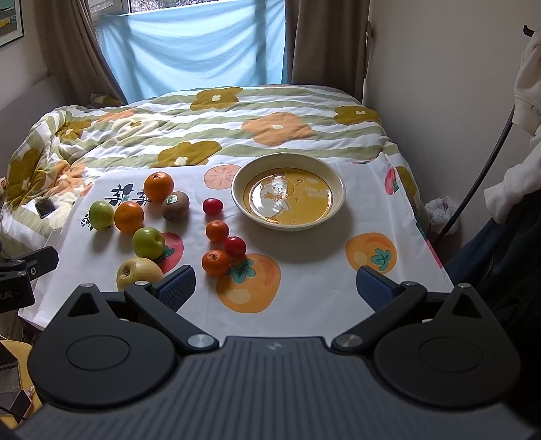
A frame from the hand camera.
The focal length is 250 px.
point (127, 202) depth from viewpoint (centimetres) ... 39.8
3D distance between point (127, 202) and point (166, 157) (centimetres) ... 56.5
camera depth of point (201, 10) (centimetres) ... 120.1
point (166, 157) observed depth (centimetres) ... 90.7
